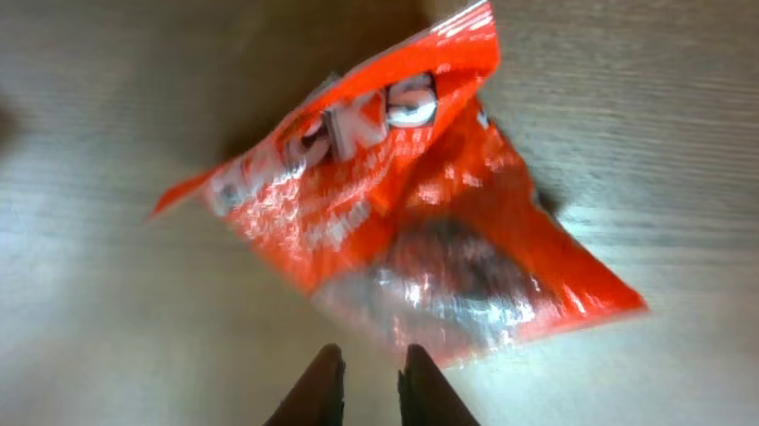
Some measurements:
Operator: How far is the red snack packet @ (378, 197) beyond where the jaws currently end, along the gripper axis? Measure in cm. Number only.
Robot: 5.7
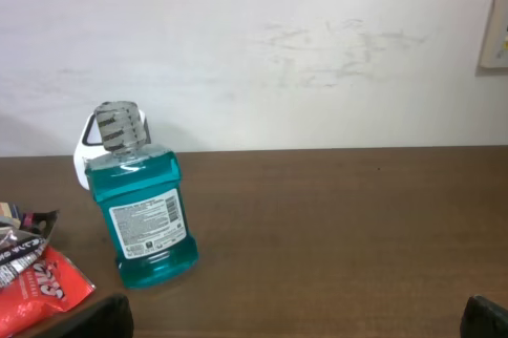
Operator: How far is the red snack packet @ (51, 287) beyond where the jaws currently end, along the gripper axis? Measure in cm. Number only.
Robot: 16.4
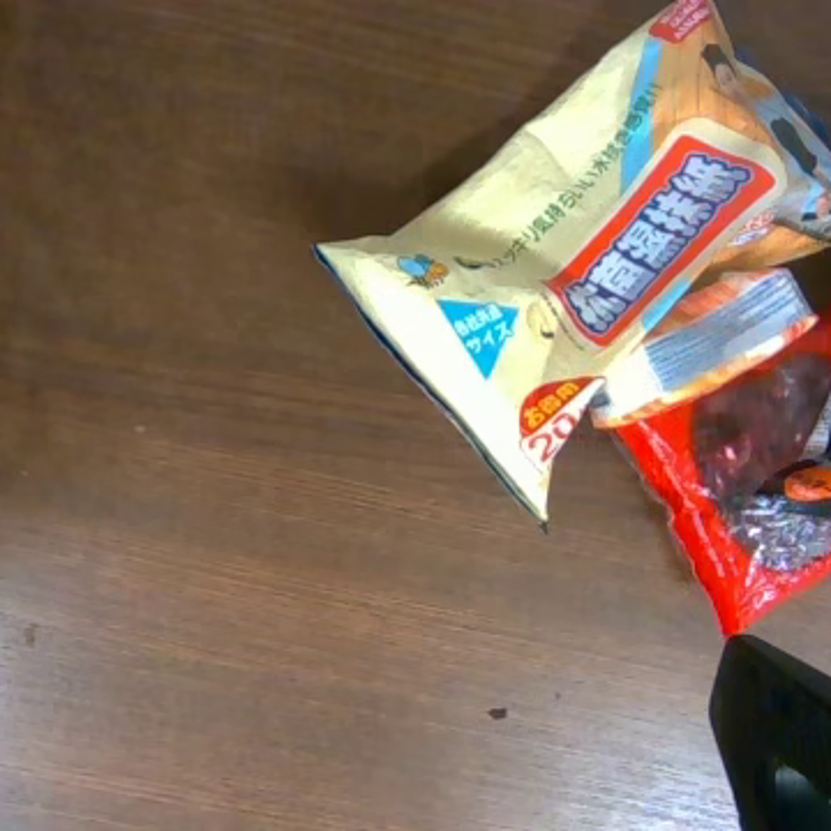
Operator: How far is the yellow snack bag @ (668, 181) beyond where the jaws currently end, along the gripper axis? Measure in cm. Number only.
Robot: 22.2
